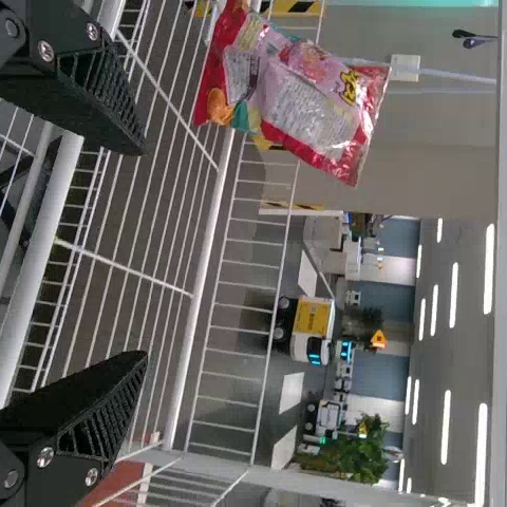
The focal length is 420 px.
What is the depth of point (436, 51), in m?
1.708
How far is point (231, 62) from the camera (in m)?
0.451
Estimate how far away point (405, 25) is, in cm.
176.9
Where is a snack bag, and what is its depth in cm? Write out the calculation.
Position in the image: (271, 85)
Opposite edges: (207, 58), (374, 124)
Size in the image = sqrt((374 - 207)^2 + (124 - 58)^2) = 180 px
Physical size ≈ 21.0 cm
Distance from the camera = focal length * physical size / size in the image = 420 * 21.0 / 180 = 49.0 cm
